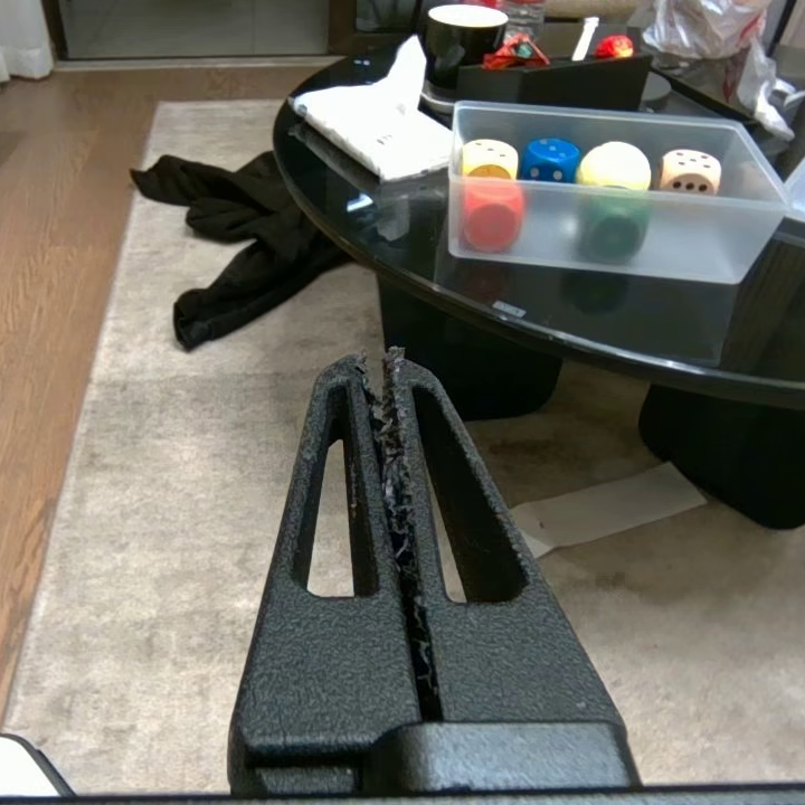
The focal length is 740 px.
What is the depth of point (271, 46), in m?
2.35
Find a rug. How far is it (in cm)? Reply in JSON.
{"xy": [782, 674], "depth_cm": 77.9}
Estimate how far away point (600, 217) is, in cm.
57.0
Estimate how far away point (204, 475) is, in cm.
99.1
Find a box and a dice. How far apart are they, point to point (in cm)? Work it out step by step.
Box: at (678, 236), depth ≈ 57.0 cm
Dice: at (688, 166), depth ≈ 64.4 cm
Difference in the image plane ≈ 9.0 cm
Depth difference = 64.4 − 57.0 = 7.4 cm
Total distance = √(difference in the image plane² + depth difference²) = √(9.0² + 7.4²) = 11.7 cm
